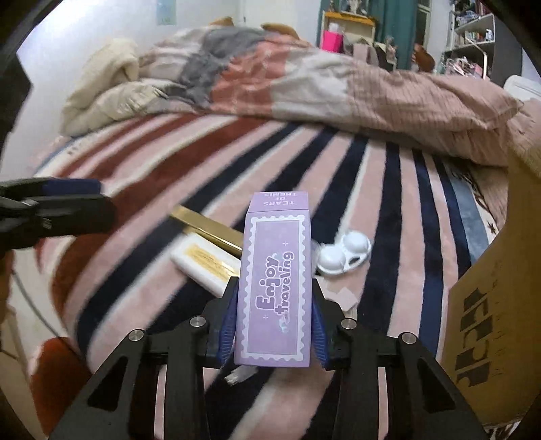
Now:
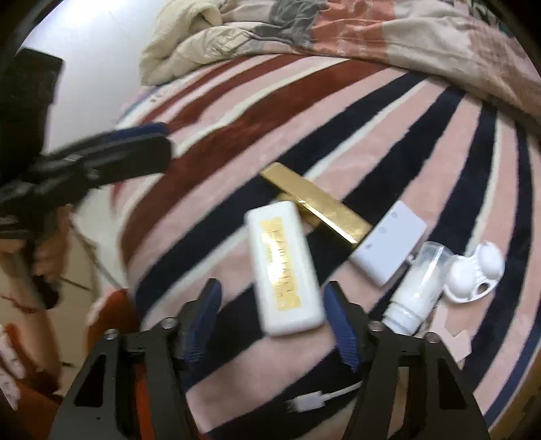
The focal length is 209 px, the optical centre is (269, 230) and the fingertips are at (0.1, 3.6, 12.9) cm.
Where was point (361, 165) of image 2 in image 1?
[243, 201]
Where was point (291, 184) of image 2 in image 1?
[193, 220]
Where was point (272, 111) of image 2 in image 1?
[174, 165]
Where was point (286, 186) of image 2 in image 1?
[190, 222]
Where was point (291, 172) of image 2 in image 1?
[192, 212]
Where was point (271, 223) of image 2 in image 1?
[190, 248]
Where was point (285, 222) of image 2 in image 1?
[201, 245]
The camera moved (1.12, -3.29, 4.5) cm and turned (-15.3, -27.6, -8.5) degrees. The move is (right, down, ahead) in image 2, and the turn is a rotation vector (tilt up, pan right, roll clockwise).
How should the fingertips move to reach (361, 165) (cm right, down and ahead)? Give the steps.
Same point in image 1: (243, 201)
Lens distortion: too large to triangulate
Depth by eye ≈ 14.8 cm
Right of the camera ≈ 7.2 cm
Down from the camera ≈ -5.2 cm
Offset = (right, down, depth) − fingertips = (7.2, -5.2, 14.8) − (0.1, 3.6, 12.9) = (7.1, -8.8, 1.9) cm
If I closed now, would that point be between the fingertips? no
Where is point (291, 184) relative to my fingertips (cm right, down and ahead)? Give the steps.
Same point in image 1: (193, 220)
Lens distortion: small
Without the rotation = (193, 220) rotated by (15.3, 27.6, 8.5) degrees = (303, 159)
Parallax in y = 159 − 184 = -25 px
Pixels from centre = 159 − 230 = -71 px
Depth = (focal length × move down − pixels from centre × move ahead) ÷ parallax = (209 × (-3.29) − (-71) × 4.5) ÷ (-25) = (-687.61 − (-319.5)) ÷ (-25) = -368.11 ÷ (-25) = 14.7 cm
Right of the camera = (x − centre x) × depth ÷ focal length = (291 − 269) × 14.7 ÷ 209 = 1.5 cm
Down from the camera = (y − centre y) × depth ÷ focal length = (184 − 230) × 14.7 ÷ 209 = -3.2 cm
Offset = (right, down, depth) − fingertips = (1.5, -3.2, 14.7) − (0.1, 3.6, 12.9) = (1.4, -6.8, 1.8) cm
If I closed now, would that point be between the fingertips? no
